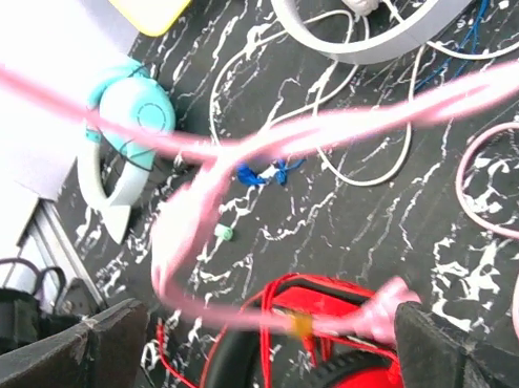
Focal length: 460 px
In the image, the sideways direction away from the teal headphones at (128, 99) for the gripper is right.
To line up with the white headphones at (381, 47), the gripper should sidestep right.
